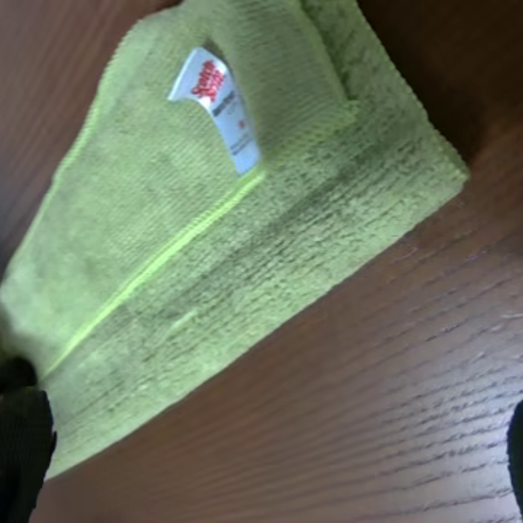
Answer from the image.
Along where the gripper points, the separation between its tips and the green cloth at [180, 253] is 9.6 centimetres.
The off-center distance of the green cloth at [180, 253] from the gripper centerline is 3.8 centimetres left.
